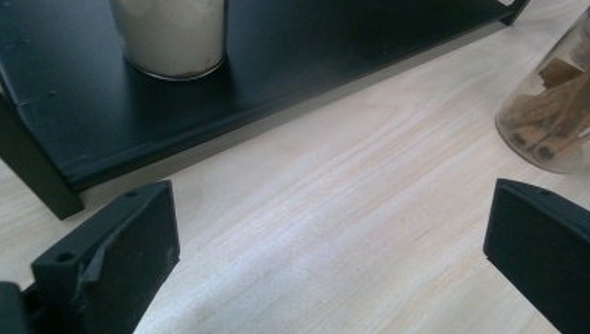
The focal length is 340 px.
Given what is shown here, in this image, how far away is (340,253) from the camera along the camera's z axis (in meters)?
0.16

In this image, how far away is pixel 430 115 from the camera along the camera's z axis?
0.23 meters

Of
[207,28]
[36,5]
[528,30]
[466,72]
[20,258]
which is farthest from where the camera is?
[528,30]

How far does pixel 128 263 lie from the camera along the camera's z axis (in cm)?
7.0

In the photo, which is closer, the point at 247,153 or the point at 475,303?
the point at 475,303

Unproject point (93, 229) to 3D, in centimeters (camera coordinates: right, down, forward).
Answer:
(-3.9, 1.2, 6.6)

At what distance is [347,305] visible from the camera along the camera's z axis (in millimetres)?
145

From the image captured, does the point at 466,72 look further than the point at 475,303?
Yes

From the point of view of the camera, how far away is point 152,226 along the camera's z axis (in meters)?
0.08

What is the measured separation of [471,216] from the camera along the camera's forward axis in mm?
182

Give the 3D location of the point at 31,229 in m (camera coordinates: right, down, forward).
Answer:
(-0.112, 0.026, 0.143)

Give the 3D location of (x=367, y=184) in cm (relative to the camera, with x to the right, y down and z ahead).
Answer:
(4.0, 0.9, 18.5)

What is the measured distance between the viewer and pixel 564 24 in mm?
347

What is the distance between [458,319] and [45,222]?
0.611ft

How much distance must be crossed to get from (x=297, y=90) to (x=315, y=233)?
86 mm

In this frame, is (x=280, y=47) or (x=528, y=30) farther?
(x=528, y=30)

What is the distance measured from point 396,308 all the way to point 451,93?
0.546 ft

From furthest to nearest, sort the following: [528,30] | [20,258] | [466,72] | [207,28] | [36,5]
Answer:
1. [528,30]
2. [466,72]
3. [36,5]
4. [207,28]
5. [20,258]

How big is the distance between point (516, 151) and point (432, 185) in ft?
0.24

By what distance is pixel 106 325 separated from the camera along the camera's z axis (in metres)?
0.06

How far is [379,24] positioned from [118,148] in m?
0.21

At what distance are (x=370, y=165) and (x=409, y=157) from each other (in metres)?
0.03

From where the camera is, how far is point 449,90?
24.7 centimetres
